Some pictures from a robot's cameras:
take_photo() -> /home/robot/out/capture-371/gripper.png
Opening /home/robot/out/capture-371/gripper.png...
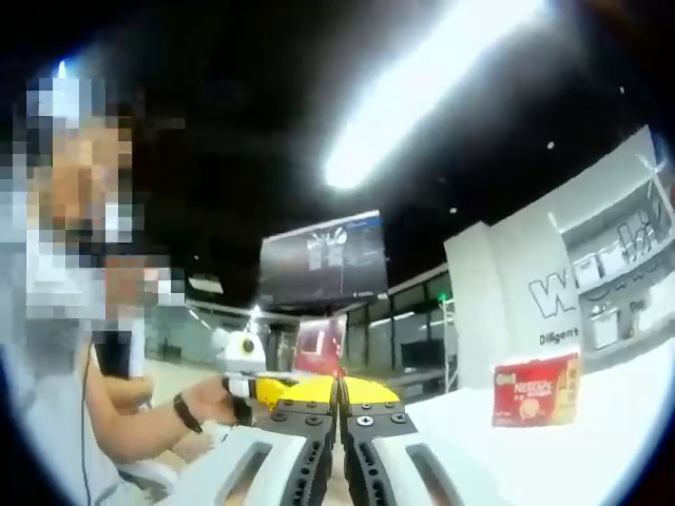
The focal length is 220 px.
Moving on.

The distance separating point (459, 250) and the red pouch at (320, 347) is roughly 2.60 meters.
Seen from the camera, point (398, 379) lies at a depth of 2.03 meters.
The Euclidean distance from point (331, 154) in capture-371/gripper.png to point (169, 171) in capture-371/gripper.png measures 1.84 meters.
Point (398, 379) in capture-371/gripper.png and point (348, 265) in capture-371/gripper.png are 1.74 meters apart.
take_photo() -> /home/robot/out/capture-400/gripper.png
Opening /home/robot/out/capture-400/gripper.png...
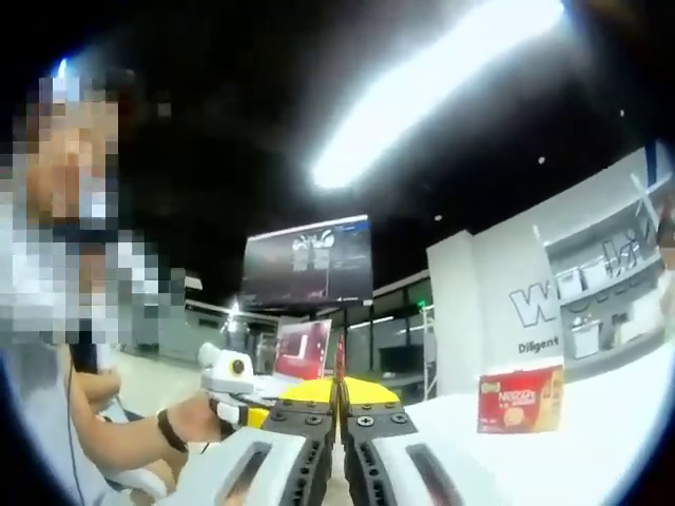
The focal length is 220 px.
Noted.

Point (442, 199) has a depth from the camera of 2.21 meters.
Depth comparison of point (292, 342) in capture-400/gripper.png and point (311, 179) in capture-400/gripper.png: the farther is point (311, 179) in capture-400/gripper.png.
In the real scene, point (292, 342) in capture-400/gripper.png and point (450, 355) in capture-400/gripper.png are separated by 2.27 meters, point to point.
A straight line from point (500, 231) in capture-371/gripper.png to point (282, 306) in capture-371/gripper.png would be 2.81 meters long.
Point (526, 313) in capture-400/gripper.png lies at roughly 1.83 meters from the camera.
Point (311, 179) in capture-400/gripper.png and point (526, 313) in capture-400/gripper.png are 2.79 meters apart.
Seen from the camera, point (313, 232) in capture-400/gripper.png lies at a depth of 0.90 meters.
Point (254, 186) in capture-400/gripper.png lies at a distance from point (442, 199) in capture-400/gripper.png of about 2.06 meters.
